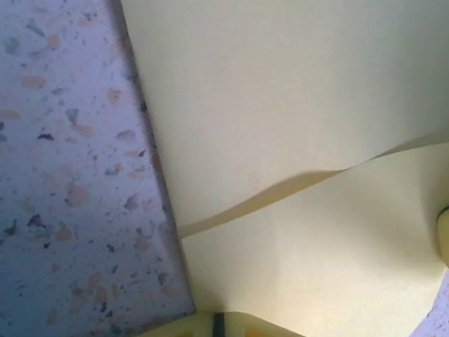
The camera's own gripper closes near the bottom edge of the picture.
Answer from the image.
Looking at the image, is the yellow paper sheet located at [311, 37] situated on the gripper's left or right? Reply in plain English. I'm going with right.
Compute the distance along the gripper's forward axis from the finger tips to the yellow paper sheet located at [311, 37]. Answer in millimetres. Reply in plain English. I'd say 28mm.
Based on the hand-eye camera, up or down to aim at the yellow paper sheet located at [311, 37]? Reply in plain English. The gripper should go up.
